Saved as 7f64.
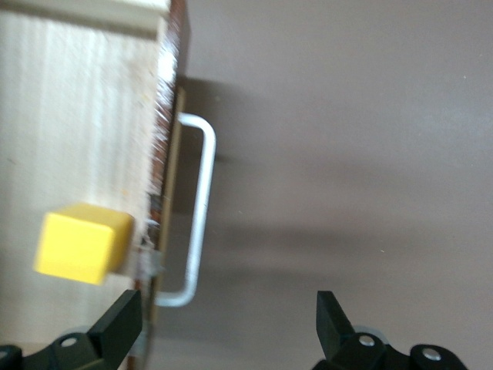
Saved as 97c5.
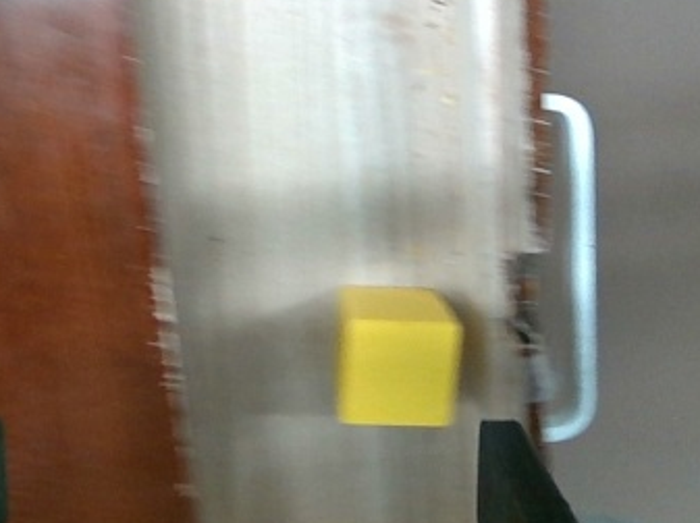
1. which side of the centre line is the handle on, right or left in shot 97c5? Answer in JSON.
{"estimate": "right"}
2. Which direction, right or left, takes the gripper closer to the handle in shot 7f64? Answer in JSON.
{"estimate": "left"}
